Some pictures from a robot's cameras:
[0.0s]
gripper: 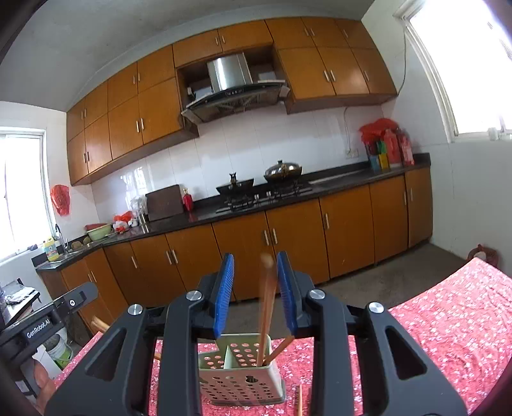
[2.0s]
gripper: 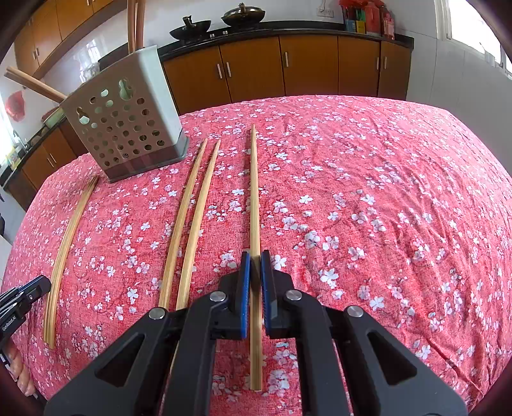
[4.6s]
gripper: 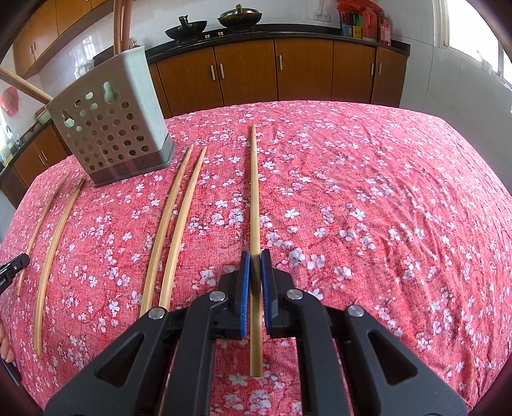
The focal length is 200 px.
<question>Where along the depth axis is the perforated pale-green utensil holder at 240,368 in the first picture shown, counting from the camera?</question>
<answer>about 0.17 meters</answer>
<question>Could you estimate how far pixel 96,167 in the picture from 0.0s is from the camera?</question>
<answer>about 1.48 meters</answer>
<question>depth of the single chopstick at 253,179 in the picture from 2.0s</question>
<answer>about 0.18 meters</answer>
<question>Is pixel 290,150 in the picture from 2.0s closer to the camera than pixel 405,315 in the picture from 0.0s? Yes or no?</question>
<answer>yes</answer>
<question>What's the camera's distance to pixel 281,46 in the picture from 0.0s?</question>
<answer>about 1.28 meters</answer>
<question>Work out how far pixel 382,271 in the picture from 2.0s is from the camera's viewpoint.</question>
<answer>about 0.11 meters</answer>
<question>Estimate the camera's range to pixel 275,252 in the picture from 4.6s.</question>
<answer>about 0.13 meters</answer>
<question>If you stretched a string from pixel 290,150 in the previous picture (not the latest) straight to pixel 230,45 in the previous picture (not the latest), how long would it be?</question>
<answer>about 1.18 meters</answer>
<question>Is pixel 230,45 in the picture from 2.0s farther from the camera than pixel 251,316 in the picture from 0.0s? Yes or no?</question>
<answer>no</answer>
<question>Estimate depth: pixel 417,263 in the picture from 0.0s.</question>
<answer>about 1.19 meters</answer>
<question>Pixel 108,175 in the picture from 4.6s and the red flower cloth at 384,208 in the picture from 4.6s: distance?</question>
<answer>about 0.31 meters</answer>
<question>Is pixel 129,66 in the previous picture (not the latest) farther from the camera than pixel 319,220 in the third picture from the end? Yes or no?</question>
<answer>no</answer>
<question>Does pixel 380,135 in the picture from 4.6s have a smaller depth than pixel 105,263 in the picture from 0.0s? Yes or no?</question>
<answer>yes</answer>
